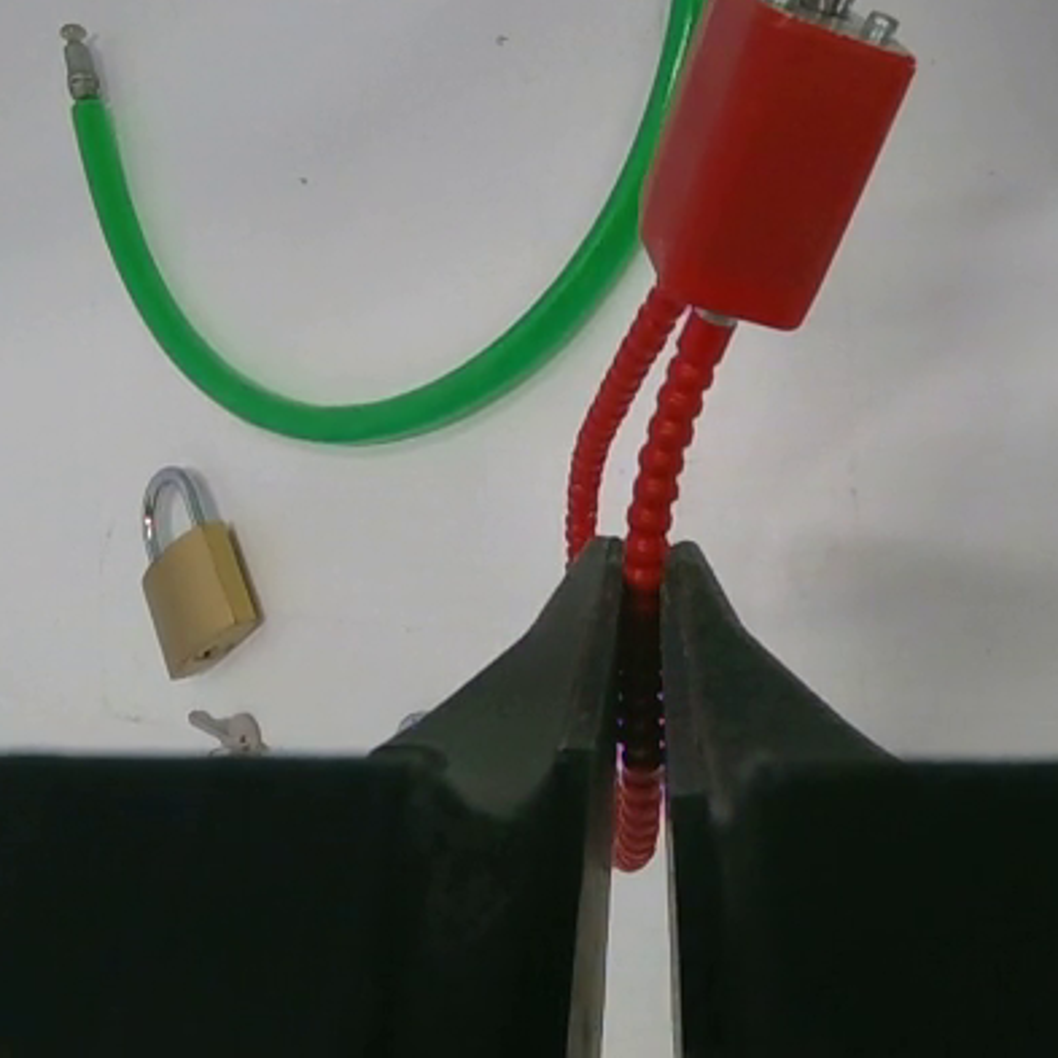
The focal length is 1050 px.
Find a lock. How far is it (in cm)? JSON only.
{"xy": [203, 598], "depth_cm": 35.9}
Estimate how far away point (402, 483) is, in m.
0.319
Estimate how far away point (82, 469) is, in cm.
43.5
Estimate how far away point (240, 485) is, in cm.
36.8
